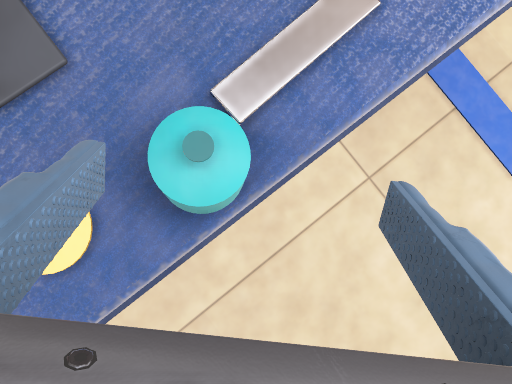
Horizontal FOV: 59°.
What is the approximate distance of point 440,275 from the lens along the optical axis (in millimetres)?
150

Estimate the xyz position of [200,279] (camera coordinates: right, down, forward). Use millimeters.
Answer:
(-151, 237, 1226)

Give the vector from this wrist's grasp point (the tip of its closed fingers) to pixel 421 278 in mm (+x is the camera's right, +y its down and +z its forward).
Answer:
(64, 34, -44)

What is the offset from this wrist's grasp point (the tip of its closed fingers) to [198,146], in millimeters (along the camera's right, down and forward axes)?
(-43, -34, 161)

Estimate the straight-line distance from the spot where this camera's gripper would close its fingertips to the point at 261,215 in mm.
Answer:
1059

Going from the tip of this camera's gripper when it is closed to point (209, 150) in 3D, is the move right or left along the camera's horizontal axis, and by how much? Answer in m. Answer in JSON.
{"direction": "left", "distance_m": 0.034}

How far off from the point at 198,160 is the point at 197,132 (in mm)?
23

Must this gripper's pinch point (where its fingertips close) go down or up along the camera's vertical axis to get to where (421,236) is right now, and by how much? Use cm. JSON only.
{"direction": "down", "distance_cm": 1.9}

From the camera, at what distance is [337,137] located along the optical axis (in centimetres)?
55.1

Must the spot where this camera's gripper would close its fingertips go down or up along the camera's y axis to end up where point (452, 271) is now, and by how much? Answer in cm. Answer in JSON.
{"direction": "down", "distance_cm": 2.8}

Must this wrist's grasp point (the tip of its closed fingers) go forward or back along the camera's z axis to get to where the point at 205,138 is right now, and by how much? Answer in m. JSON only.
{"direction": "forward", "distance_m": 0.162}

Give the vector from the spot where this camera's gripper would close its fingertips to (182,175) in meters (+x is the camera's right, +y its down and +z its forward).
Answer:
(-0.060, -0.011, 0.181)

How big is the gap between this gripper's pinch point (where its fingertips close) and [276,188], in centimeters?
32.9

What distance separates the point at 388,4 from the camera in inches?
20.70

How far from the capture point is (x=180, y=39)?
1.631 feet

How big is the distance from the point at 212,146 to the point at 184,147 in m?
0.023

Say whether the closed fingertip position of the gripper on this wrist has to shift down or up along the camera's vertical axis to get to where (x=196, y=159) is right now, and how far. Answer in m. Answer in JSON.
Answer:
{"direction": "up", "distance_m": 0.024}

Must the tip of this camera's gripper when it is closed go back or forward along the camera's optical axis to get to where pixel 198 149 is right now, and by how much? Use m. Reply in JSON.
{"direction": "forward", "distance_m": 0.160}

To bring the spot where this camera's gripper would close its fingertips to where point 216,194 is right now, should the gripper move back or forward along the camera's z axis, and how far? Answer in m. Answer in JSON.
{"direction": "forward", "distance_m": 0.190}
